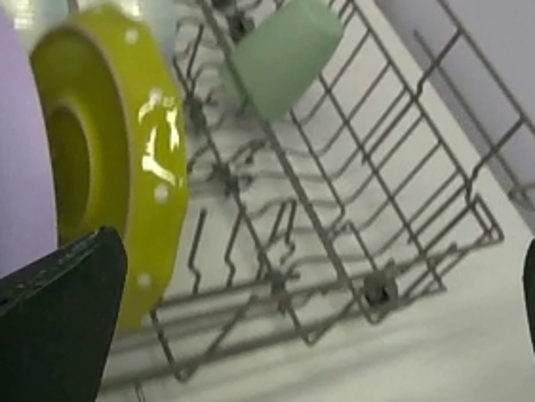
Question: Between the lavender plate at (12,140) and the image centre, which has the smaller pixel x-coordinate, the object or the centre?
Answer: the object

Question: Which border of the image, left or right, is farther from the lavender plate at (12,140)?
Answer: right

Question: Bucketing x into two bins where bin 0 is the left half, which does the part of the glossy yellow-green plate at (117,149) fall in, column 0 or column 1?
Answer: column 0

